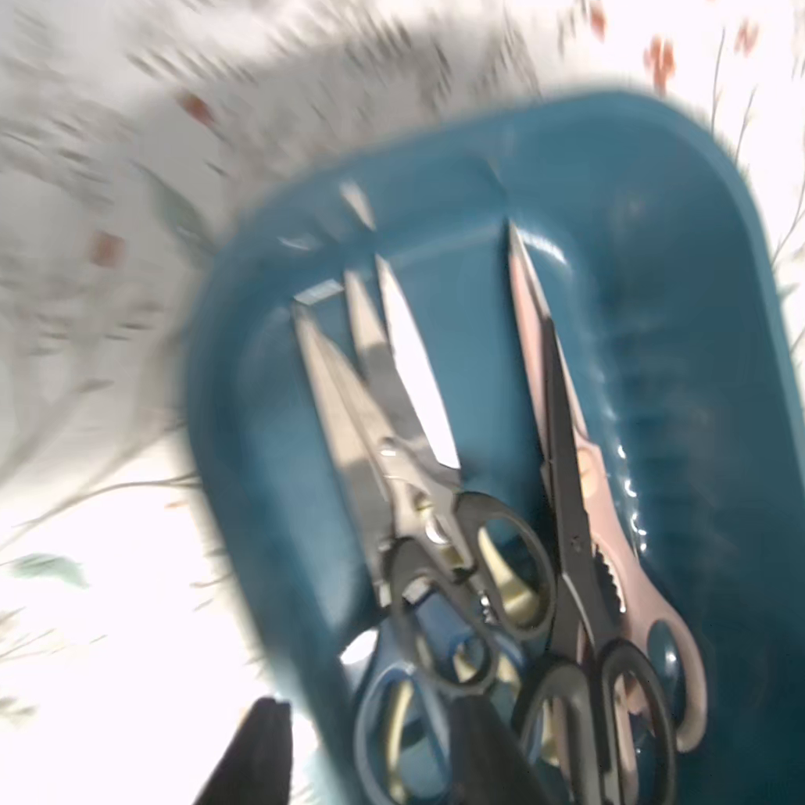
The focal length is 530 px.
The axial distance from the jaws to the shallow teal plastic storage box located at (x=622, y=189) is 114 millimeters.
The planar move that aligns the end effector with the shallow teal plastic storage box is 80 millimeters to the right and 75 millimeters up.
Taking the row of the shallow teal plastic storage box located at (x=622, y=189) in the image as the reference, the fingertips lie below it.
